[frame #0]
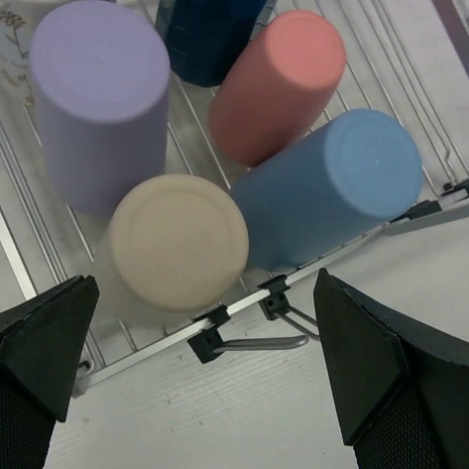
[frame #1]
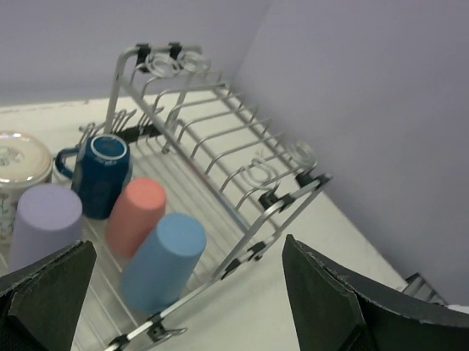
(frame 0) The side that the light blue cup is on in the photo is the right.
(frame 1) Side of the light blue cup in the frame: left.
